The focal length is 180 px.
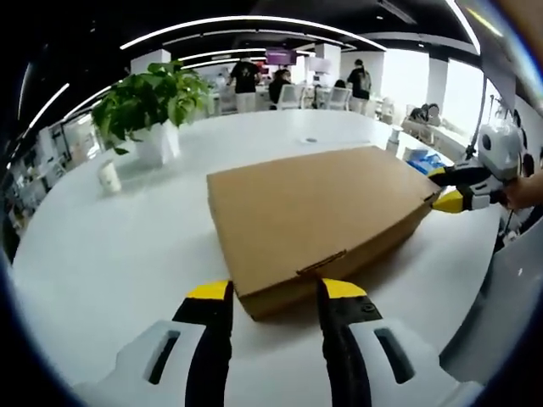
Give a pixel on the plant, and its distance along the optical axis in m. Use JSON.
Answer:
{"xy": [148, 106], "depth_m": 0.304}

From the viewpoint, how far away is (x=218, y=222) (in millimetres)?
139

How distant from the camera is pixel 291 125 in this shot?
704mm

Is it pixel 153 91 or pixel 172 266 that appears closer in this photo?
pixel 172 266

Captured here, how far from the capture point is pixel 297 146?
508 mm

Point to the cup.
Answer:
(111, 179)

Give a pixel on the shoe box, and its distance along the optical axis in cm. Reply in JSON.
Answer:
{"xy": [318, 216], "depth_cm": 14.1}

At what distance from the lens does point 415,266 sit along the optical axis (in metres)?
0.190

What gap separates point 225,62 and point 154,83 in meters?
6.673

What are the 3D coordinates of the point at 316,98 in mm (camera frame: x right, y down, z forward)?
(806, -2135, 3189)

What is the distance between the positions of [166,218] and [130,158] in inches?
20.11

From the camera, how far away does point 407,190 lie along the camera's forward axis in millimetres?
174

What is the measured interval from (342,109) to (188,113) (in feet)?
10.687

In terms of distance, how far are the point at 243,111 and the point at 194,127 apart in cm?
212.4

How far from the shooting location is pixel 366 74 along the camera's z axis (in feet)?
8.109

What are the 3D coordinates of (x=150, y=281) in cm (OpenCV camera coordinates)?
(-17.0, 10.6, 17.8)

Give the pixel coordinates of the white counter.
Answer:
[119,246]

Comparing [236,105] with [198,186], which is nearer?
[198,186]

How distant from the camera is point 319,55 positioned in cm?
448.3

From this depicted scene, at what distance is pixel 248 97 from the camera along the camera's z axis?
2.422 m

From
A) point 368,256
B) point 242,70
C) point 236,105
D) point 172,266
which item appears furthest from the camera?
point 236,105
